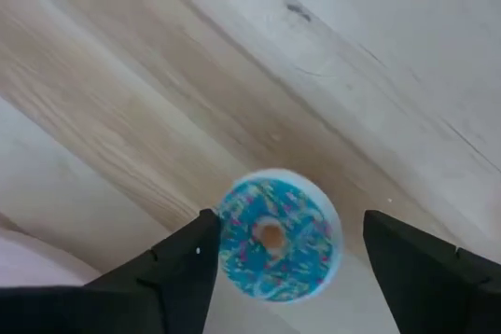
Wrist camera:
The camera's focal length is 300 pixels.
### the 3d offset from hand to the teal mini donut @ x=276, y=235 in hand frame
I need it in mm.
left 6; down 0; back 9

